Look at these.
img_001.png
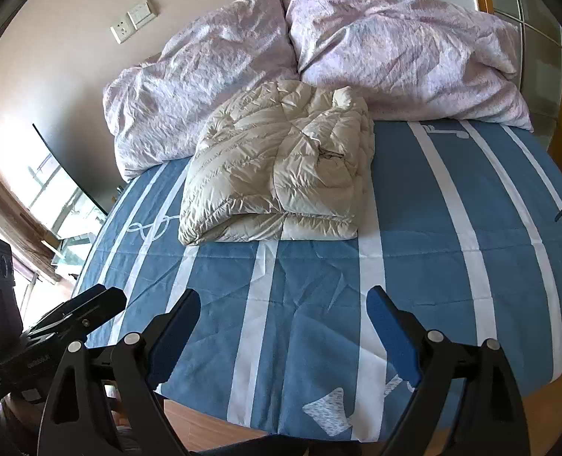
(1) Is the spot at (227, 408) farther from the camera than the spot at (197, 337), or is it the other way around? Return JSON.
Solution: {"answer": "spot at (197, 337)"}
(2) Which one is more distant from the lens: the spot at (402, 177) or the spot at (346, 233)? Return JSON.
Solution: {"answer": "spot at (402, 177)"}
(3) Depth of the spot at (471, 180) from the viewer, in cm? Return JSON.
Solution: {"answer_cm": 28.1}
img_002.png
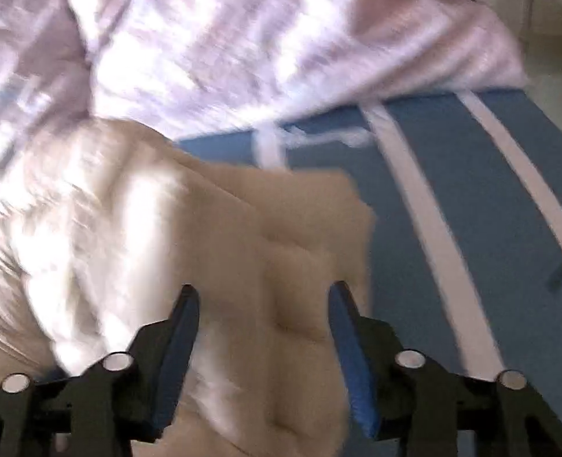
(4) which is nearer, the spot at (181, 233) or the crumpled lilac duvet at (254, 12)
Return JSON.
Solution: {"answer": "spot at (181, 233)"}
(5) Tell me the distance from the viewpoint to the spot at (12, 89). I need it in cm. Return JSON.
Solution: {"answer_cm": 37.5}
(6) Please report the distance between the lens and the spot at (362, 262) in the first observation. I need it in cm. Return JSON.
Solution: {"answer_cm": 28.6}
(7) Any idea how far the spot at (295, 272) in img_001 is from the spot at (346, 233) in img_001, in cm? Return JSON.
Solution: {"answer_cm": 8.6}
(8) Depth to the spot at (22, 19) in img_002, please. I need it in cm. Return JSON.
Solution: {"answer_cm": 33.5}
